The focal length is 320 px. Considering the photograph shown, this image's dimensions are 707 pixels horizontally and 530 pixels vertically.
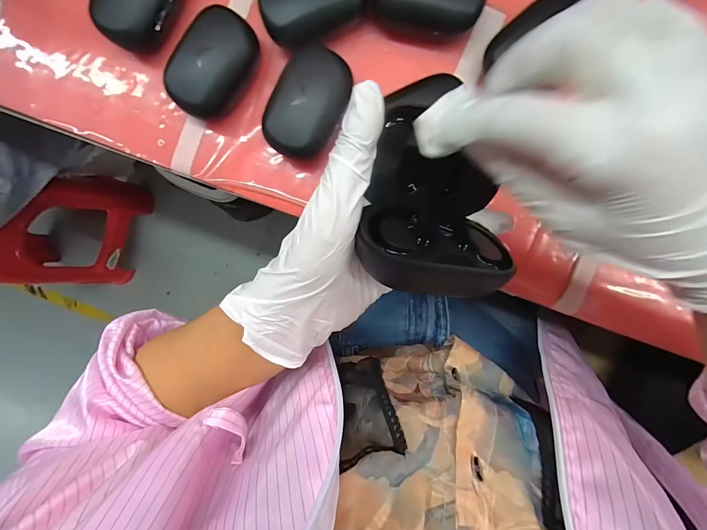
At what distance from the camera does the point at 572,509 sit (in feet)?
0.510

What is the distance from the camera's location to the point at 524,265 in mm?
280

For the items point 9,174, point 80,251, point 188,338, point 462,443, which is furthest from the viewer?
point 80,251

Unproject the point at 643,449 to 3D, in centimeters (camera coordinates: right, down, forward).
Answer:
(22.5, 14.3, 24.7)

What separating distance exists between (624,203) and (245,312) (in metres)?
0.172

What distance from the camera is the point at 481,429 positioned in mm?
179

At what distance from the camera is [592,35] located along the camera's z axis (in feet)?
0.342

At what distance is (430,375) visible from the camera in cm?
22.2

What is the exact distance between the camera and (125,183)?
1.103 meters

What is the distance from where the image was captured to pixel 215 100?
0.266 m

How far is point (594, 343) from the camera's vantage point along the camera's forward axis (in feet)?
1.613

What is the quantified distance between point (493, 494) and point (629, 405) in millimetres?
450

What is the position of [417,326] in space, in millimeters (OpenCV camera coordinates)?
(65, 62, 325)

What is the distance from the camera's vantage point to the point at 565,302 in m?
0.279

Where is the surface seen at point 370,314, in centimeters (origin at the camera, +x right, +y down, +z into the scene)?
(1.9, 5.3, 34.2)

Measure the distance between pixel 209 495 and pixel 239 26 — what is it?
0.323 m

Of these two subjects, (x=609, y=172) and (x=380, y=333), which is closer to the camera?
(x=609, y=172)

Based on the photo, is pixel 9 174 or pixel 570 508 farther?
pixel 9 174

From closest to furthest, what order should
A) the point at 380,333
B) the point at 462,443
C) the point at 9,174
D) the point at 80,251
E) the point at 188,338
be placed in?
the point at 462,443 → the point at 188,338 → the point at 380,333 → the point at 9,174 → the point at 80,251

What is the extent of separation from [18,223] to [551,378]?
1123 millimetres

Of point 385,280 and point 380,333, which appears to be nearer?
point 385,280

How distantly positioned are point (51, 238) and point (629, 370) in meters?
1.744

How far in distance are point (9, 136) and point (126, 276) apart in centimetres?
60.9
